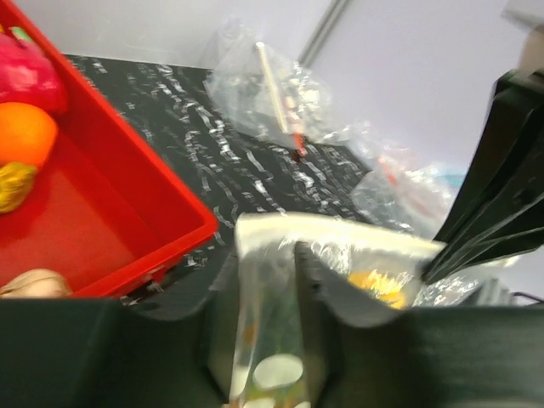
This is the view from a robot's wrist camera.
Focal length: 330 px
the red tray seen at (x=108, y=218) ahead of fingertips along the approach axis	15 cm.
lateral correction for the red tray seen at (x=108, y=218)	Left.
